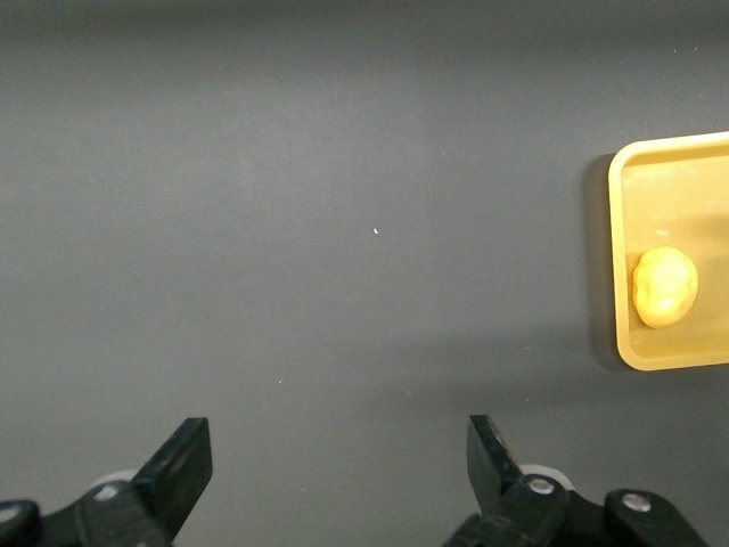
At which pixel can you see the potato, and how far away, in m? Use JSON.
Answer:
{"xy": [665, 287], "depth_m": 0.472}

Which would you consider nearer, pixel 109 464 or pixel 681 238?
pixel 681 238

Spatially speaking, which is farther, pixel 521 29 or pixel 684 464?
pixel 684 464

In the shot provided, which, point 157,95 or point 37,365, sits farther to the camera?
point 37,365

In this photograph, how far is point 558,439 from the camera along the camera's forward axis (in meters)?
0.55

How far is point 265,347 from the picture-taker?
54.7cm

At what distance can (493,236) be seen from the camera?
0.53m

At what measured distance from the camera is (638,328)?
0.53 meters

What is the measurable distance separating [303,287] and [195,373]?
0.18 meters

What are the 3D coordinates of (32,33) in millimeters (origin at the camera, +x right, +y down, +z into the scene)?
(-395, -288, 517)

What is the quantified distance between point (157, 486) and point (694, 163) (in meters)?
0.62

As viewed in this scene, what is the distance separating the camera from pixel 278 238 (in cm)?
53.4

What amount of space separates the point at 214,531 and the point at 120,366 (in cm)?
24.7

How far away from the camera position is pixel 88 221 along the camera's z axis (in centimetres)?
53.6

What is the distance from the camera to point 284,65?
51.6cm

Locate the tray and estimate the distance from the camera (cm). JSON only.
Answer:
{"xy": [661, 171], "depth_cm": 51.6}

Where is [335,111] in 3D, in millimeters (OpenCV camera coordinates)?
(-38, -197, 519)

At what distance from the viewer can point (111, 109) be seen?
1.717 feet

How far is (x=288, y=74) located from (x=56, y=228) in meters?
0.34
